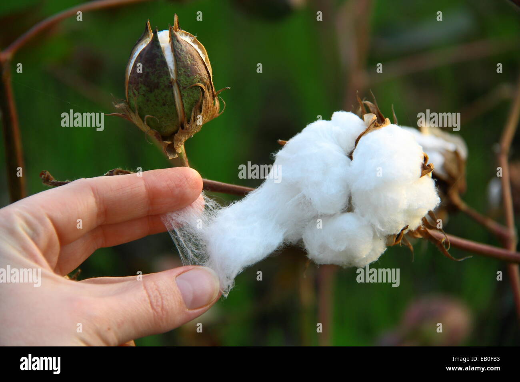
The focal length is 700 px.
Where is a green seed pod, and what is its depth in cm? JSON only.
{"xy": [169, 87], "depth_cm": 27.0}
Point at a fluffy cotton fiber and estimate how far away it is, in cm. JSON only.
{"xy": [317, 200], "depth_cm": 26.6}
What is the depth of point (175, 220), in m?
0.296
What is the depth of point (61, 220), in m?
0.270
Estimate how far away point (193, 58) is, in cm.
27.2
